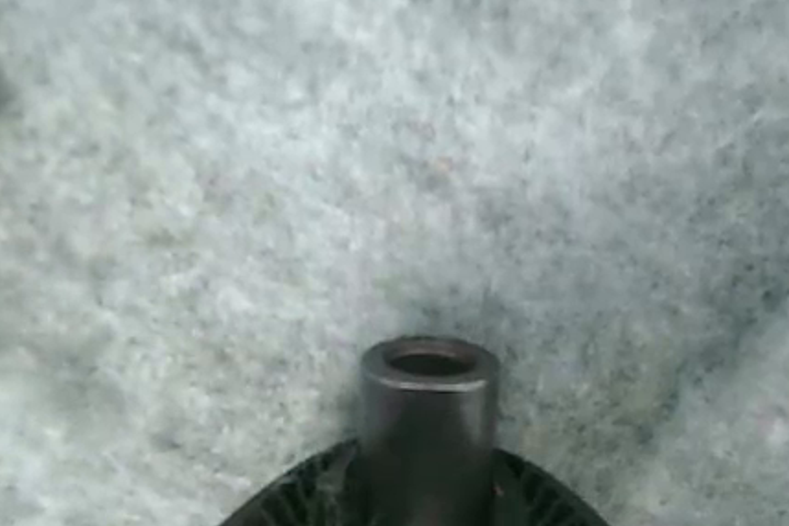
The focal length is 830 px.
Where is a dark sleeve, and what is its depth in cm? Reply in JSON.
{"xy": [427, 429], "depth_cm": 10.2}
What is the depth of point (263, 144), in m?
0.108
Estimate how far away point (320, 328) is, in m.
0.115
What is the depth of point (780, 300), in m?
0.114
